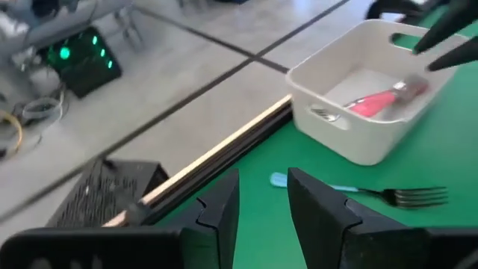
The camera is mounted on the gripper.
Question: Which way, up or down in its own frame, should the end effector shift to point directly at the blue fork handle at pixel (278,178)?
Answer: down

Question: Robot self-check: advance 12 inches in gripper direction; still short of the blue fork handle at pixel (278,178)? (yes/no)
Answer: no

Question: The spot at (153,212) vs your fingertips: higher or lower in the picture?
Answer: lower

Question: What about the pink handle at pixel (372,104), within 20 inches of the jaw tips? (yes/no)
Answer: yes

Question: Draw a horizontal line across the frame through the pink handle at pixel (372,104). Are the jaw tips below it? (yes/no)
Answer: yes

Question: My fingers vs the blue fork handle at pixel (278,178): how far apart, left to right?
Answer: 1.3 inches to the right

